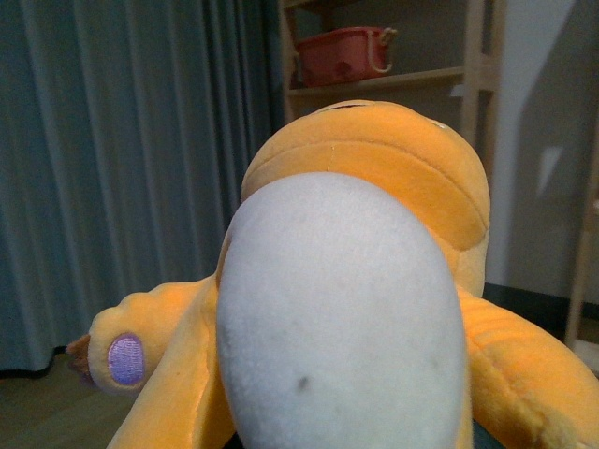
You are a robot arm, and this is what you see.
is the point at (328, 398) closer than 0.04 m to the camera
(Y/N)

N

